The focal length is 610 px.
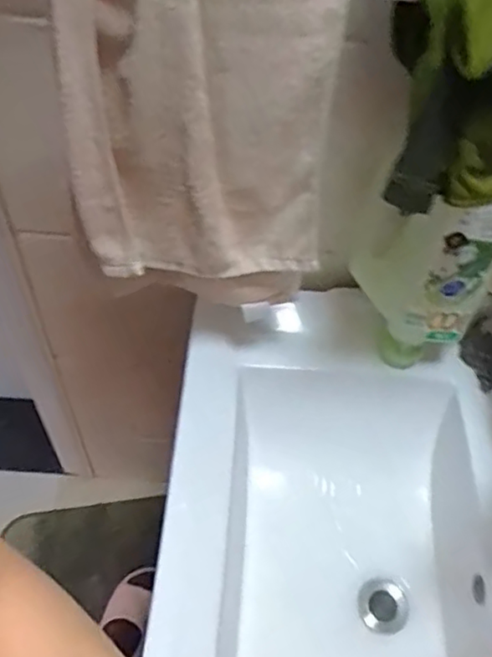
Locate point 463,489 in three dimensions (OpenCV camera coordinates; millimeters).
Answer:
(273, 201, 772)

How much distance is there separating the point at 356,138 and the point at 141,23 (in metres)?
0.300

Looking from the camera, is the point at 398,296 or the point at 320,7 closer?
the point at 320,7

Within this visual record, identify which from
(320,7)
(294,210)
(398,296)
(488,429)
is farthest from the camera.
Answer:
(488,429)

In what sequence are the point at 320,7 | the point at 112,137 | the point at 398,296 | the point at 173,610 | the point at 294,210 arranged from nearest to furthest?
the point at 320,7
the point at 112,137
the point at 294,210
the point at 173,610
the point at 398,296

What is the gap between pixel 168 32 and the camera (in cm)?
41.6

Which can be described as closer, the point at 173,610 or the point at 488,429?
the point at 173,610

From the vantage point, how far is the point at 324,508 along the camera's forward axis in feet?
2.736

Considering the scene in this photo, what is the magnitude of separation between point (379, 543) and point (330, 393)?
203 mm

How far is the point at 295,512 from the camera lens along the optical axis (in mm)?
843

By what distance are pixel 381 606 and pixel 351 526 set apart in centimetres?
10.2

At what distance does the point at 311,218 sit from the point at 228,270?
10.7cm

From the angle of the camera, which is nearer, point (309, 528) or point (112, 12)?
point (112, 12)

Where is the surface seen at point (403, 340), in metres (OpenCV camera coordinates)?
(0.194, 0.014, 0.745)

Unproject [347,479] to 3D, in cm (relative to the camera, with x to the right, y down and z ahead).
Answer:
(13.7, 20.3, 83.0)

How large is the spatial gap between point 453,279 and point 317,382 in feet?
0.787

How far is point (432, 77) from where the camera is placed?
407 millimetres

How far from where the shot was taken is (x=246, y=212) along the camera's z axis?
0.576 meters

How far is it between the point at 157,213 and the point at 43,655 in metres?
0.376

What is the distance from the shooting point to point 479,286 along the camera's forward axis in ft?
2.246

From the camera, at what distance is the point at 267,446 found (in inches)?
33.17

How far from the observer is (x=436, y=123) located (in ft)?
1.387

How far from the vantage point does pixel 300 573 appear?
0.833 metres
